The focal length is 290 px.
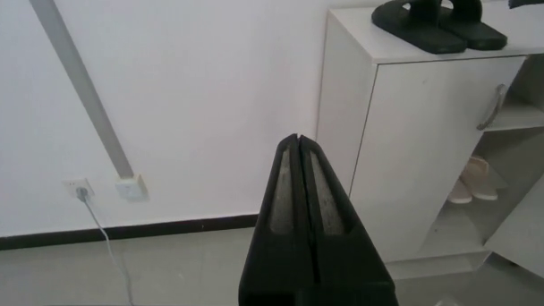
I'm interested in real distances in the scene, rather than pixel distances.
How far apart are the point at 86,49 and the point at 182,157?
1.074ft

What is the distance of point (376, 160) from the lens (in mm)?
510

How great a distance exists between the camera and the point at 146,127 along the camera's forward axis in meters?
0.734

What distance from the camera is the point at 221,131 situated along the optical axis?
76.5 centimetres

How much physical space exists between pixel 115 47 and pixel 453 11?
25.22 inches

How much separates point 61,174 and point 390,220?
0.857 m

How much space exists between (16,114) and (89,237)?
0.475m

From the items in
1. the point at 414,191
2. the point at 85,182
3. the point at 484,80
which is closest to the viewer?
the point at 484,80

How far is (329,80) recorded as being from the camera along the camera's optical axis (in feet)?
2.035

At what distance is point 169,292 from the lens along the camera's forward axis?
87.9 centimetres

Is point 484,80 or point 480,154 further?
point 480,154

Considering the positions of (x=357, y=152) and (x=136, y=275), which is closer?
(x=357, y=152)

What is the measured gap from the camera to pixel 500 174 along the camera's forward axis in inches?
30.34

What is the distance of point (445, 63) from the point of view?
15.99 inches

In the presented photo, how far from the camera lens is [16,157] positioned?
2.470 ft

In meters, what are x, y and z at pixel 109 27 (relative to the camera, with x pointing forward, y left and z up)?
(0.583, 0.319, 0.247)

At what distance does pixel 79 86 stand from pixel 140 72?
13.2 cm

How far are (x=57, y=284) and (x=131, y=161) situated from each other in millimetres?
484

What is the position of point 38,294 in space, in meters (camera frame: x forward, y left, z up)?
(0.880, 0.700, -0.426)

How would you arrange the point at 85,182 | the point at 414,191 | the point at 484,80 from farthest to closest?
the point at 85,182 > the point at 414,191 > the point at 484,80

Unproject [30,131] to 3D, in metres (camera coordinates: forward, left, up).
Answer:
(0.711, 0.580, 0.051)

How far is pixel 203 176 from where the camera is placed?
2.820 feet

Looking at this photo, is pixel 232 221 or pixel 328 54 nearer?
pixel 328 54
